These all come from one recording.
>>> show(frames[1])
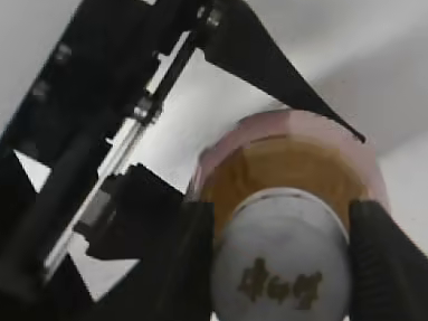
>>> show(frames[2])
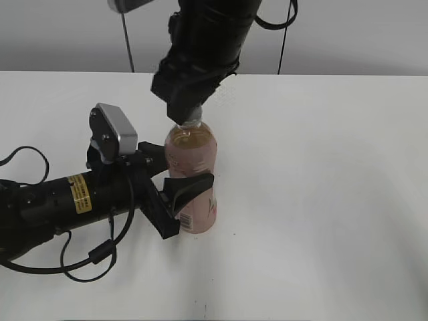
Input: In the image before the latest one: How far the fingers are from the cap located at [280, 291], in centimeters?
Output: The fingertips are 1.3 centimetres from the cap located at [280, 291].
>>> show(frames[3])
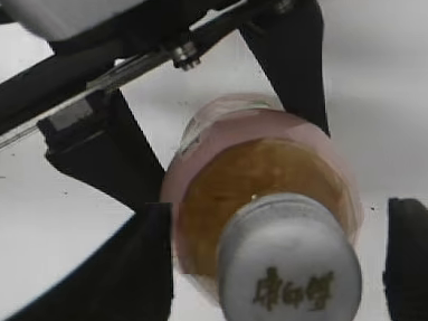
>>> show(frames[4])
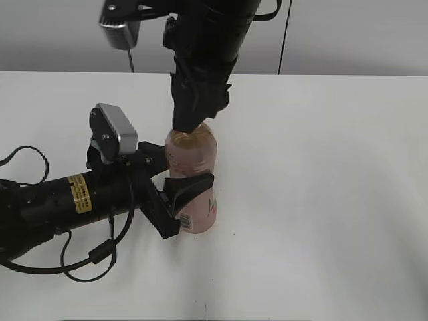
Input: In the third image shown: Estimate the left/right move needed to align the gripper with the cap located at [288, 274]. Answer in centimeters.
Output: Close to 0.1 centimetres to the right.
